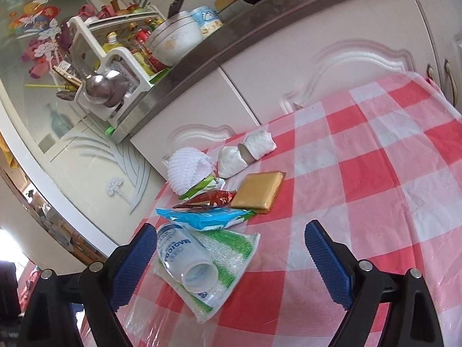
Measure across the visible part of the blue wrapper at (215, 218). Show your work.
Physical span ≈ 9.3 cm
Endpoints: (168, 219), (248, 218)
Span in pixels = √((248 - 168)² + (219 - 218)²) = 80 px
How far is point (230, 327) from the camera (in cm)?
13.3
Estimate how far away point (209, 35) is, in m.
0.29
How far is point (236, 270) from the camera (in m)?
0.16
